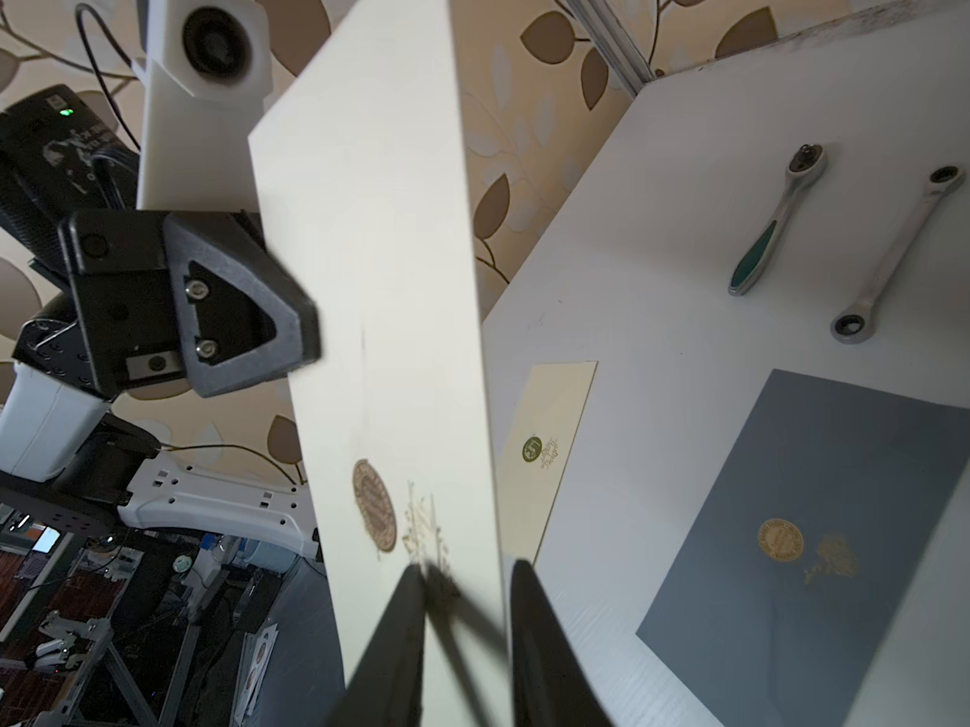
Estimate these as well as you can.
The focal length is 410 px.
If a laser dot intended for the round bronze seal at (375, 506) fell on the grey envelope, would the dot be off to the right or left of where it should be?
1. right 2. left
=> 1
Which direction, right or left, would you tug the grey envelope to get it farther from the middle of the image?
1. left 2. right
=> 2
